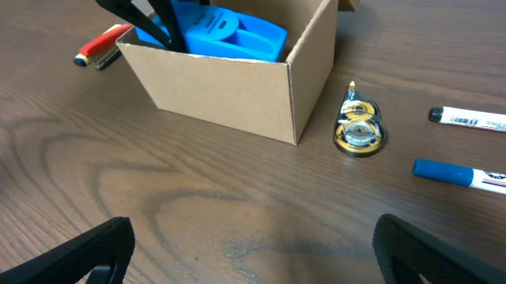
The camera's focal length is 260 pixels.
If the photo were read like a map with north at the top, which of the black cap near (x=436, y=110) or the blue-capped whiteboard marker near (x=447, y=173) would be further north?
the black cap

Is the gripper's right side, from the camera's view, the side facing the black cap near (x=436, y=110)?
yes

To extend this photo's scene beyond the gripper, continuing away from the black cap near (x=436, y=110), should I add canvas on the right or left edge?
left

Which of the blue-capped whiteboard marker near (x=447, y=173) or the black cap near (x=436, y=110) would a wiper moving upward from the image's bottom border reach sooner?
the blue-capped whiteboard marker

